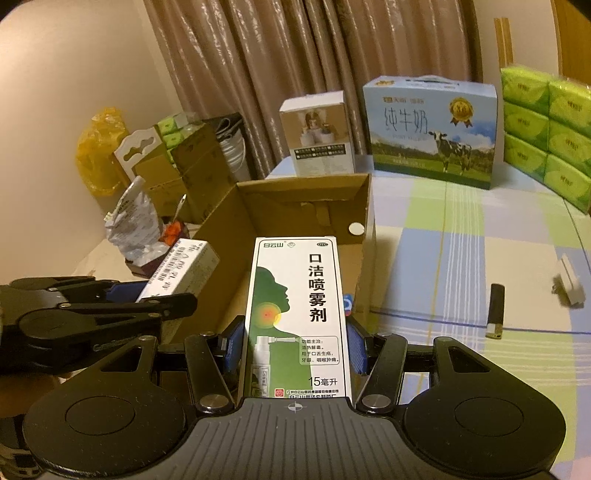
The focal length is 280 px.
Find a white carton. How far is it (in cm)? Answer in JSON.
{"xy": [294, 349], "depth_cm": 12.1}
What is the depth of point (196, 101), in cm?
162.6
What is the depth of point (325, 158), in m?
0.569
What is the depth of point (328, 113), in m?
0.497
